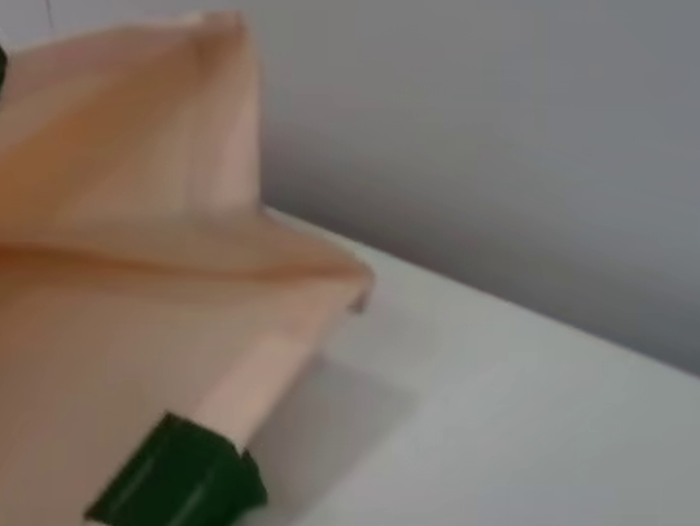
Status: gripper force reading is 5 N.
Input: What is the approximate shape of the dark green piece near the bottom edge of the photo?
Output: The dark green piece is roughly rectangular.
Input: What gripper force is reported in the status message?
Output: 5 N
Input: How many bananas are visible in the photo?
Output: There are no bananas visible in the photo.
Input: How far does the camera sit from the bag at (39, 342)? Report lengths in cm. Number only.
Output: 42.3
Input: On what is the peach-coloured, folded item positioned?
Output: The peach-coloured item is on a flat white surface.
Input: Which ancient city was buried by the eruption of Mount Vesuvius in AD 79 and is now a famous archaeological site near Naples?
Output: Pompeii
